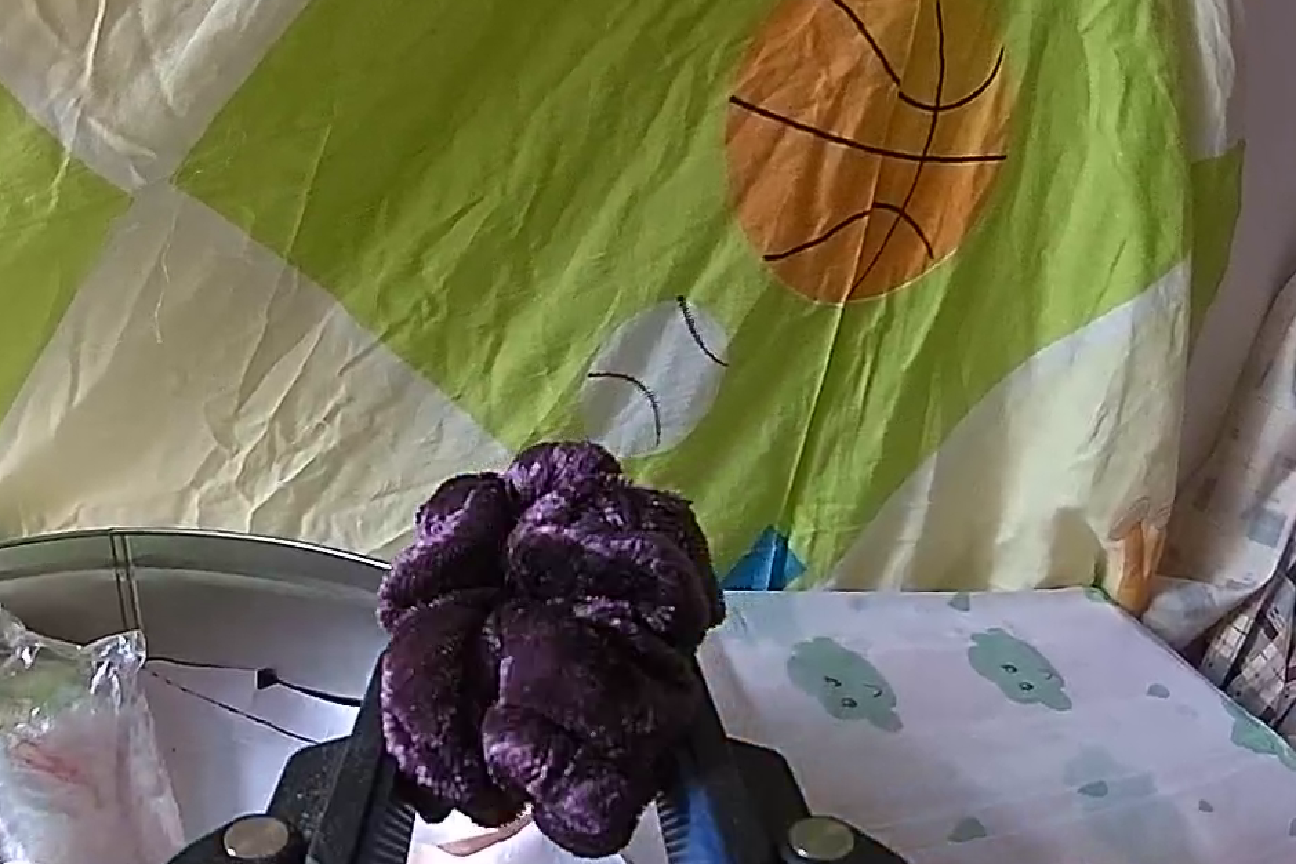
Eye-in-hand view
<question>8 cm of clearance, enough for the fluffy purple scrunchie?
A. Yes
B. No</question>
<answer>A</answer>
